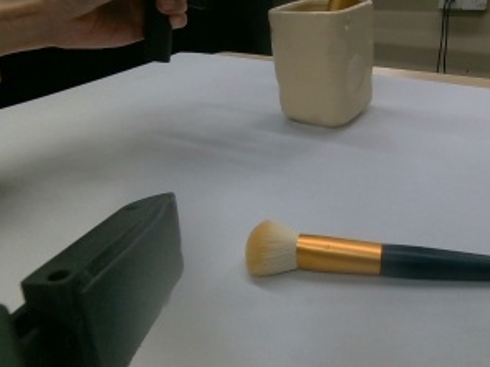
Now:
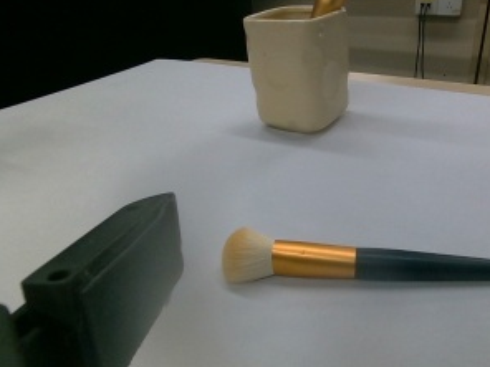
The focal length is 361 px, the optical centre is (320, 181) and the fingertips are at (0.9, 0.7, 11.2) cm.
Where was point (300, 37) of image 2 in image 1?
[325, 29]
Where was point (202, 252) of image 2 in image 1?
[227, 244]
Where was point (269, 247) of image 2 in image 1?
[293, 240]
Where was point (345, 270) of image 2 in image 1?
[368, 266]
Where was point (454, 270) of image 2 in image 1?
[468, 268]
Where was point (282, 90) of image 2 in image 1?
[306, 83]
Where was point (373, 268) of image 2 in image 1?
[395, 265]
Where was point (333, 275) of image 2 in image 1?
[356, 271]
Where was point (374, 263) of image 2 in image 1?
[398, 260]
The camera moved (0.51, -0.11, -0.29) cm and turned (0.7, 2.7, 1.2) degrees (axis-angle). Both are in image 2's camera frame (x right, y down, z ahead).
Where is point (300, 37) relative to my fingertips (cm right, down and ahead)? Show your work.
Same point in image 1: (325, 29)
Lens distortion: small
With the camera's turn undone = (325, 29) rotated by (-0.7, -2.7, -1.2) degrees = (305, 34)
Shift in x = 305 − 300 = 5 px, too small to triangulate
Depth by eye ≈ 30.7 cm
Right of the camera = (x − centre x) × depth ÷ focal length = (300 − 320) × 30.7 ÷ 361 = -1.7 cm
Down from the camera = (y − centre y) × depth ÷ focal length = (37 − 181) × 30.7 ÷ 361 = -12.2 cm
From the fingertips = (right, down, depth) − fingertips = (-1.7, -12.2, 30.7) − (0.9, 0.7, 11.2) = (-2.6, -12.9, 19.5) cm
If I closed now, would that point be between the fingertips? no
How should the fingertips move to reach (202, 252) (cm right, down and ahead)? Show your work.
Same point in image 1: (227, 244)
Lens distortion: small
With the camera's turn undone = (227, 244) rotated by (-0.7, -2.7, -1.2) degrees = (210, 252)
Shift in x = 210 − 202 = 8 px, too small to triangulate
Depth by eye ≈ 22.9 cm
Right of the camera = (x − centre x) × depth ÷ focal length = (202 − 320) × 22.9 ÷ 361 = -7.5 cm
Down from the camera = (y − centre y) × depth ÷ focal length = (252 − 181) × 22.9 ÷ 361 = 4.5 cm
From the fingertips = (right, down, depth) − fingertips = (-7.5, 4.5, 22.9) − (0.9, 0.7, 11.2) = (-8.4, 3.8, 11.7) cm
If I closed now, would that point be between the fingertips? no
